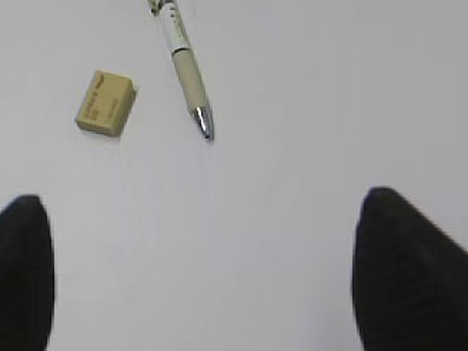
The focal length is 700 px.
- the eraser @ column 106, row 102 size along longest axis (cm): 3.4
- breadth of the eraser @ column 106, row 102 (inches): 1.0
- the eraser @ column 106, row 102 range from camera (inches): 14.6
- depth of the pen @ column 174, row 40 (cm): 39.3
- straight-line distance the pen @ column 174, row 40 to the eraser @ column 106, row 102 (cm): 5.4
